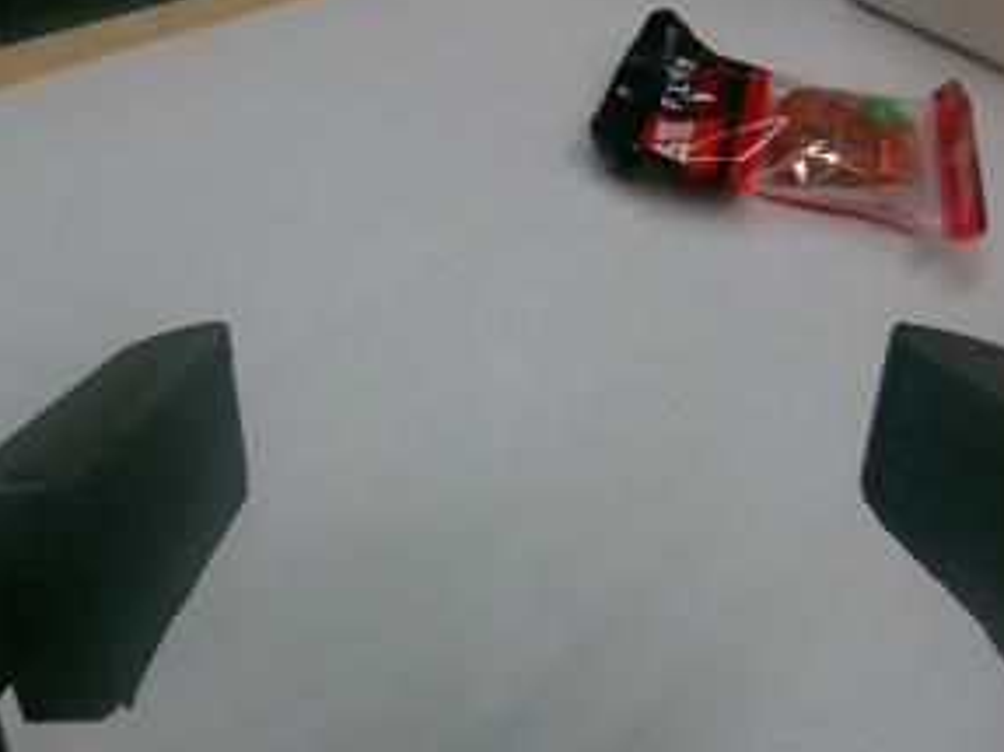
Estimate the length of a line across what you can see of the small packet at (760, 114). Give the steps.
Physical size: about 15.2 cm
Opposite edges: (612, 81), (977, 163)
Size in pixels = sqrt((977 - 612)^2 + (163 - 81)^2) = 374 px
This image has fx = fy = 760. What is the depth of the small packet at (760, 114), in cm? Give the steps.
Distance from the camera = focal length * physical size / size in pixels = 760 * 15.2 / 374 = 30.9 cm
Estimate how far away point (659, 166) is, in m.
0.299
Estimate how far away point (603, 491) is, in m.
0.217
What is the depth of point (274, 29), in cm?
37.4
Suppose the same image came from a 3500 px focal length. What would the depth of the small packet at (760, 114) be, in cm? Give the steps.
Distance from the camera = focal length * physical size / size in pixels = 3500 * 15.2 / 374 = 142.2 cm
